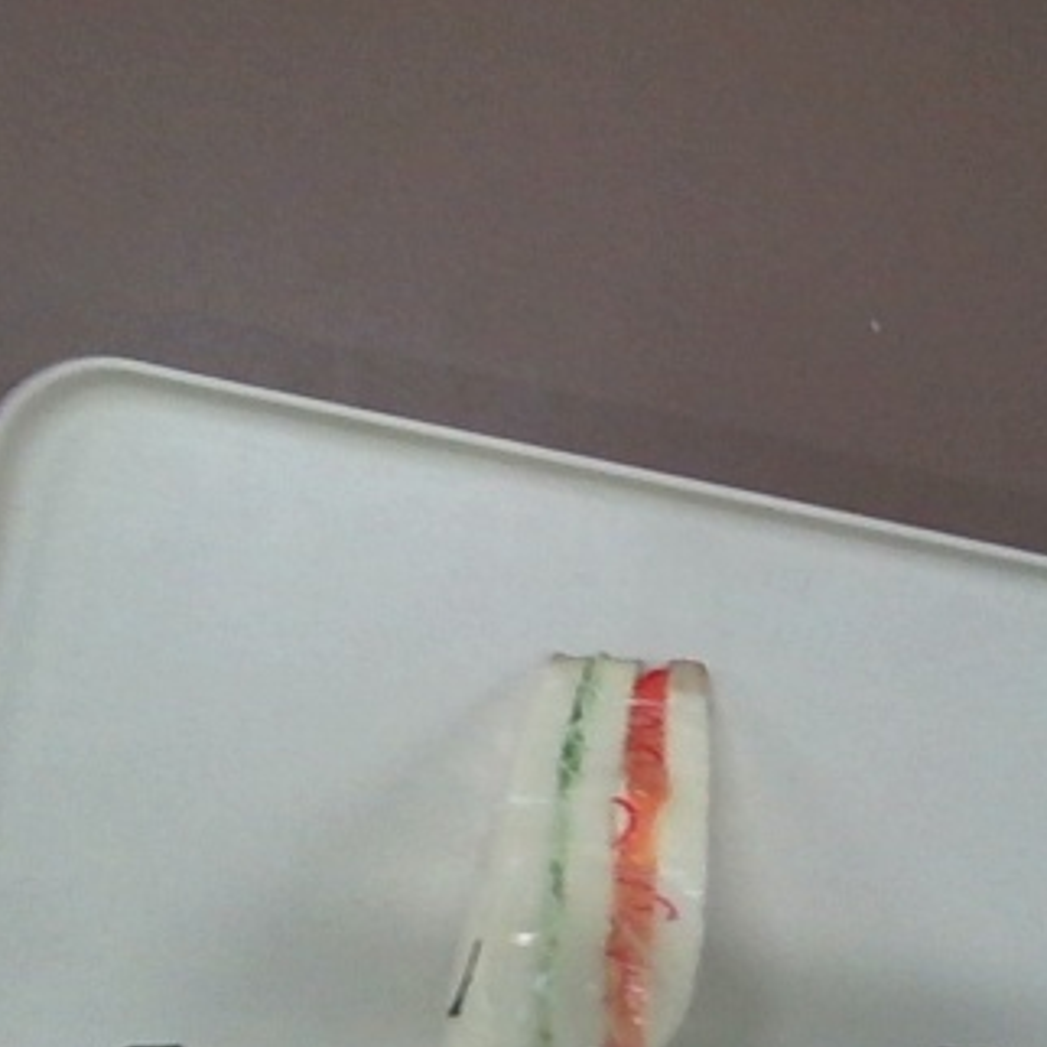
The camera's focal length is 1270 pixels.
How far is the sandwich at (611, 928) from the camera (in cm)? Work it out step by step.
Actual span ≈ 6.1 cm
Opposite edges: (474, 899), (700, 948)
Apparent span = √((700 - 474)² + (948 - 899)²) = 231 px
Depth = focal length × actual span / apparent span = 1270 × 6.1 / 231 = 33.5 cm
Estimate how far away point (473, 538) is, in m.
0.36
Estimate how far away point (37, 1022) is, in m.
0.35
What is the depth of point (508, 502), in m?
0.36
